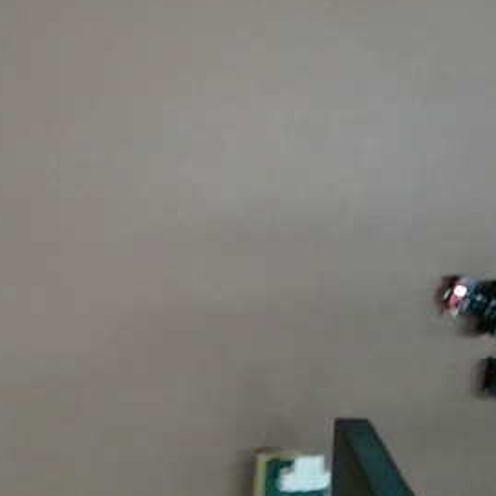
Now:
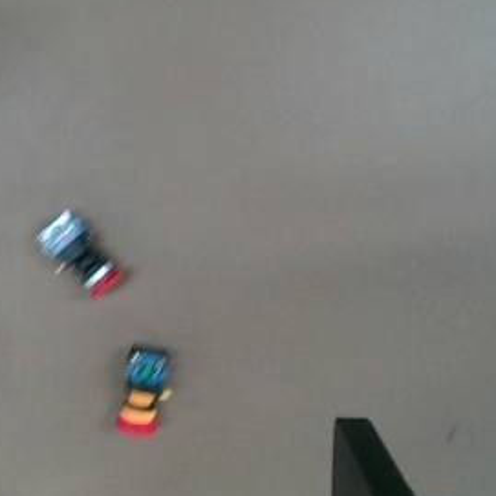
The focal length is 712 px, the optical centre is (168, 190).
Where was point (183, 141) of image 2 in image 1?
out of view
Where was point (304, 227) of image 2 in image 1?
out of view
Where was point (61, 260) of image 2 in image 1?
out of view
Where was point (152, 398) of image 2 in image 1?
out of view
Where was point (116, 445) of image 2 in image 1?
out of view
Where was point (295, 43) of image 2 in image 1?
out of view
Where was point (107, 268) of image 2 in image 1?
out of view
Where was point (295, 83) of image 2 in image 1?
out of view
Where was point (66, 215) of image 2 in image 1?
out of view
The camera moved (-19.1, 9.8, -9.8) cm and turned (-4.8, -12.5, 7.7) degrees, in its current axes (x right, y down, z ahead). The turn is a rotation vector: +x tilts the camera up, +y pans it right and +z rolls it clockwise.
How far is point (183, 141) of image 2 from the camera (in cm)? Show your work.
Match in image 1: out of view, so can't triangulate
Depth ≈ 64.9 cm
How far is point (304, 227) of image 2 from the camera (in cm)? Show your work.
Match in image 1: out of view, so can't triangulate
Depth ≈ 66.0 cm
